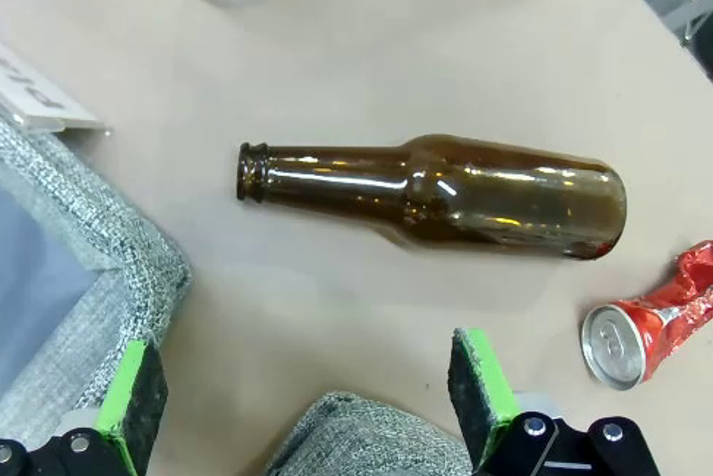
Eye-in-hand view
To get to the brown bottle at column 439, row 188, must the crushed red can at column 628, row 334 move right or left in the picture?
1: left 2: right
1
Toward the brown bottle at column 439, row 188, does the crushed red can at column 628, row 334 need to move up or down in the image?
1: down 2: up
2
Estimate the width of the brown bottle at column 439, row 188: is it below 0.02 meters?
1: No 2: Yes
1
